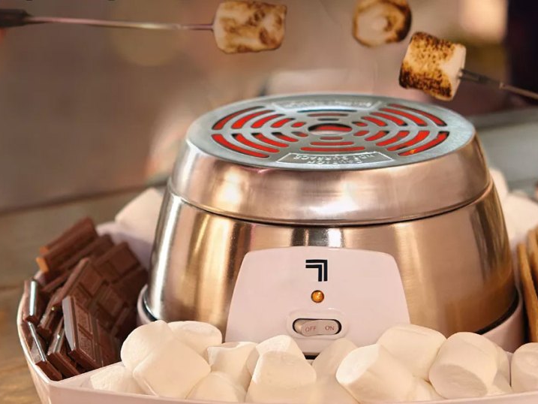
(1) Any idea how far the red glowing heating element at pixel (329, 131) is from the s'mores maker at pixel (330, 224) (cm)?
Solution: Approx. 6.8 cm.
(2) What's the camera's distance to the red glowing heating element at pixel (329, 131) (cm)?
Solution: Approx. 55.7 cm.
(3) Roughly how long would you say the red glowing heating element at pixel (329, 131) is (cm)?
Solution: Approx. 10.3 cm.
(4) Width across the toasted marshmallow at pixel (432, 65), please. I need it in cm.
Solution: Approx. 2.7 cm.
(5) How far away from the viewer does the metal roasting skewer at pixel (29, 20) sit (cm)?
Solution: Approx. 57.9 cm.
